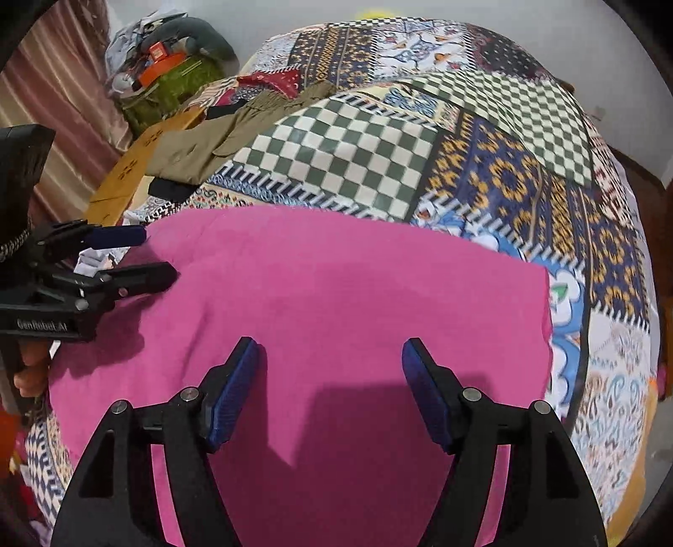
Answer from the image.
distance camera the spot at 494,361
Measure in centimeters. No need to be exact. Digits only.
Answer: 11
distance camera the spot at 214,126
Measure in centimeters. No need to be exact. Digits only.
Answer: 37
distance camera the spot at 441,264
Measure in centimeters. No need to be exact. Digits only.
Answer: 15
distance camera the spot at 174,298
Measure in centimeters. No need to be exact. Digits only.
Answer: 13
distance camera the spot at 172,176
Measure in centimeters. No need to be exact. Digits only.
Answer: 34
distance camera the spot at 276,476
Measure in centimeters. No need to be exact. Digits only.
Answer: 8
